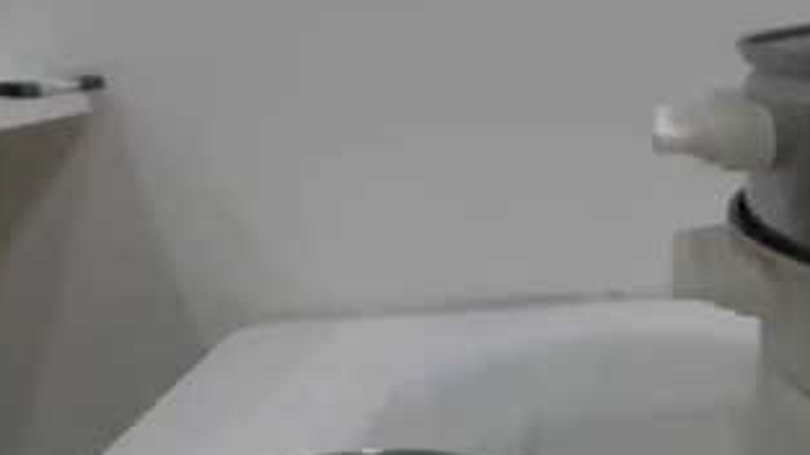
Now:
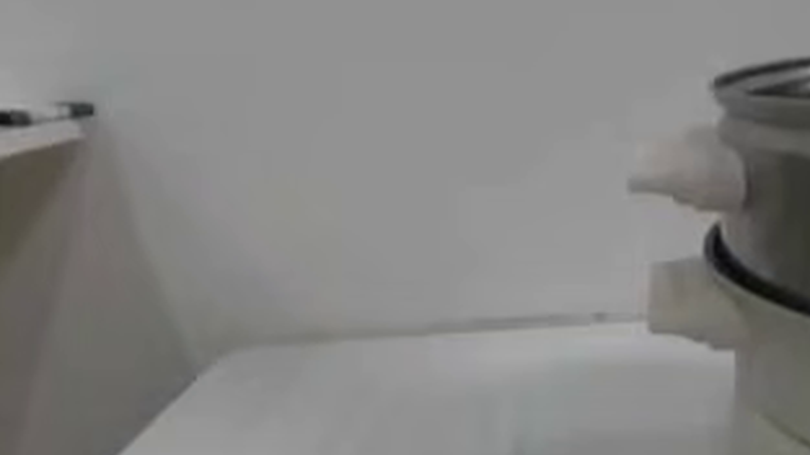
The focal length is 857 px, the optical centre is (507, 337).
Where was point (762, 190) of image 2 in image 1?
[792, 145]
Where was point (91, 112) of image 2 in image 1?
[102, 85]
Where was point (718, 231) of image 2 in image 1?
[743, 198]
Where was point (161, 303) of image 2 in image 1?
[171, 279]
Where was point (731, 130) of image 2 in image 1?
[759, 85]
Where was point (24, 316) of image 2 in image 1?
[34, 292]
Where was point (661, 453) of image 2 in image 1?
[678, 427]
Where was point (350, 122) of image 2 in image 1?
[362, 95]
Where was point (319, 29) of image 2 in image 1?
out of view
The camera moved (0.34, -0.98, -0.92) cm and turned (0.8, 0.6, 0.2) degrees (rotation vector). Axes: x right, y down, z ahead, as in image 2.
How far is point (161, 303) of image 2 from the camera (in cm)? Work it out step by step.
Match in image 1: (171, 279)
Lens distortion: small
With the camera's turn undone = (171, 279) rotated by (-0.8, -0.6, -0.2) degrees = (161, 292)
Shift in y = 292 - 303 = -11 px
Pixels from centre = 292 - 337 = -45 px
Depth = (focal length · move down - pixels from centre · move ahead) / shift = (857 · (-0.98) - (-45) · (-0.92)) / (-11) = (-839.86 - 41.4) / (-11) = -881.26 / (-11) = 80.1 cm
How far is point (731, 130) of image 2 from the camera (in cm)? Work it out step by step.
Match in image 1: (759, 85)
Lens distortion: small
With the camera's turn undone = (759, 85) rotated by (-0.8, -0.6, -0.2) degrees = (747, 98)
Shift in y = 98 - 130 = -32 px
Pixels from centre = 98 - 337 = -239 px
Depth = (focal length · move down - pixels from centre · move ahead) / shift = (857 · (-0.98) - (-239) · (-0.92)) / (-32) = (-839.86 - 219.88) / (-32) = -1059.74 / (-32) = 33.1 cm
